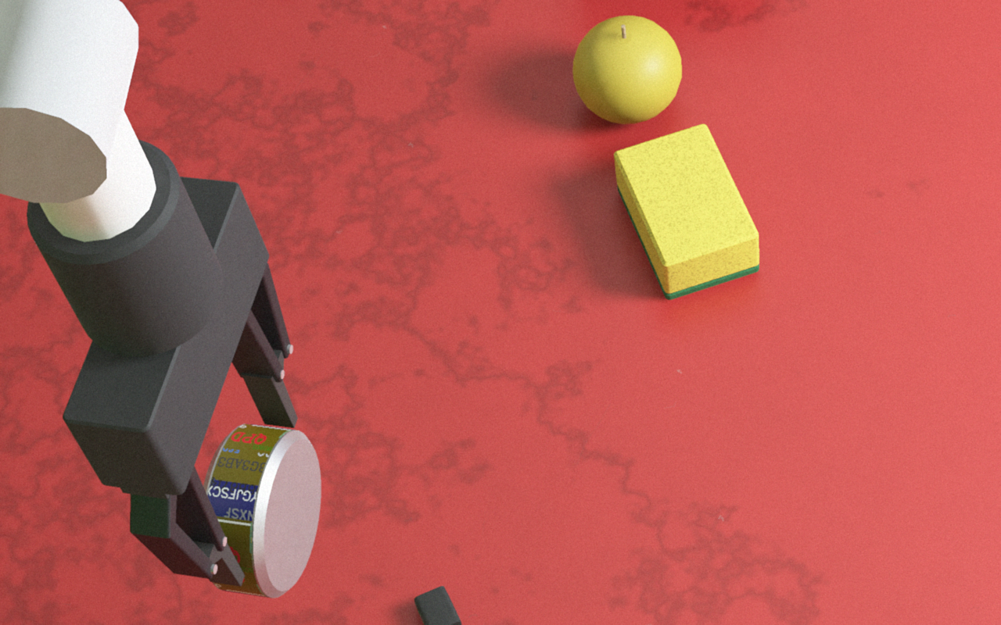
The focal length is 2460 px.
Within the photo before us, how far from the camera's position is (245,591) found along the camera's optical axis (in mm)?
1227

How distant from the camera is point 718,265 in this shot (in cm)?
144.8

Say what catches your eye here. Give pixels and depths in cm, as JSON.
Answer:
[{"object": "sponge", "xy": [687, 212], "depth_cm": 145.1}]

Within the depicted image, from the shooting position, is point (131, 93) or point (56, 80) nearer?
point (56, 80)

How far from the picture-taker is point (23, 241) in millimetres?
1538

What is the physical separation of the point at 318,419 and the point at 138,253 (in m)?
0.440

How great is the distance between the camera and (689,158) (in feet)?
4.831

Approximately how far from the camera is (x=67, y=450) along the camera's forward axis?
1.447 meters

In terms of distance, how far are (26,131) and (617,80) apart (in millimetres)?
615

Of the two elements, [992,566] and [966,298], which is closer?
[992,566]

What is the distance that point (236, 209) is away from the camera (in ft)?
3.655

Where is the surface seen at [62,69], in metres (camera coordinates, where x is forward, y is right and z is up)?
(0.939, -0.167, 0.093)

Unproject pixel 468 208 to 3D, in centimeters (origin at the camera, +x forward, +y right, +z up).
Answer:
(151.7, -2.0, 6.4)

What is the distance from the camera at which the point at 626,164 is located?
147.5cm

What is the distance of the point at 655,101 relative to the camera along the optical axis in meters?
1.505

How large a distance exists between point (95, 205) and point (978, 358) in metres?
0.614

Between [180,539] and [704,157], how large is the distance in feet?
1.587

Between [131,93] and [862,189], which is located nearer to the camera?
[862,189]
